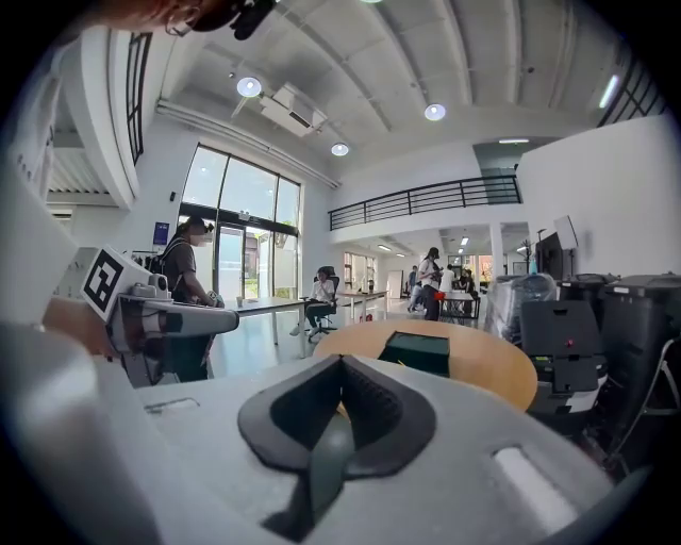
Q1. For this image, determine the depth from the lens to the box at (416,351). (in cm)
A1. 52.9 cm

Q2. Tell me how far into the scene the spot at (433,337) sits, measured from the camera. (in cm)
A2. 60.7 cm

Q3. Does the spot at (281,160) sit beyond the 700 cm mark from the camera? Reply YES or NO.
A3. NO

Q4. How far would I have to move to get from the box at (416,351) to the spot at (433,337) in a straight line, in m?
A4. 0.141 m

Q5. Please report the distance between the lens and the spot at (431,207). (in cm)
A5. 395.8 cm

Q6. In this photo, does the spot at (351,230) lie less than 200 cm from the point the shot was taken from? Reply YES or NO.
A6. NO

